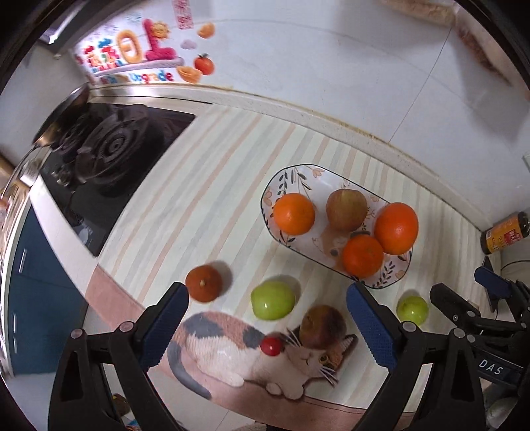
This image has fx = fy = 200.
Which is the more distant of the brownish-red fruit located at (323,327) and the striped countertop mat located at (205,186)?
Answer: striped countertop mat
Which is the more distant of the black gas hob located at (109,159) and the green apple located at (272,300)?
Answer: black gas hob
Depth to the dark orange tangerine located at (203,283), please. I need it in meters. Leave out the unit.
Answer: 0.249
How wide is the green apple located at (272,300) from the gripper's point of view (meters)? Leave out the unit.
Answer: 0.059
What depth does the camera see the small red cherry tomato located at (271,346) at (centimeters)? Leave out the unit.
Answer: 24.6
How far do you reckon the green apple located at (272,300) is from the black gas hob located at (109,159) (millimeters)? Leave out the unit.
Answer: 470
